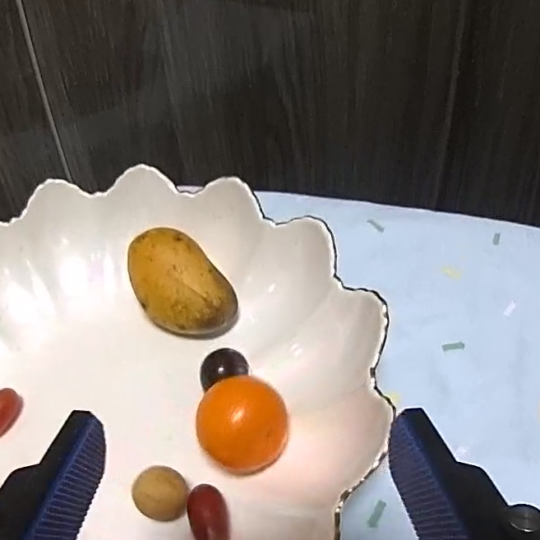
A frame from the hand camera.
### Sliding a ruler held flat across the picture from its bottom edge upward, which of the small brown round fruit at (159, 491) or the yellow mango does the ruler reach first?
the small brown round fruit

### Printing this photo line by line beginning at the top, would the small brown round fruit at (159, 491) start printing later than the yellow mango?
yes

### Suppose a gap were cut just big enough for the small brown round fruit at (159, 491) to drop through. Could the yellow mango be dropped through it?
no

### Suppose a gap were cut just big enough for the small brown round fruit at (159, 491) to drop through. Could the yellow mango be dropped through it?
no

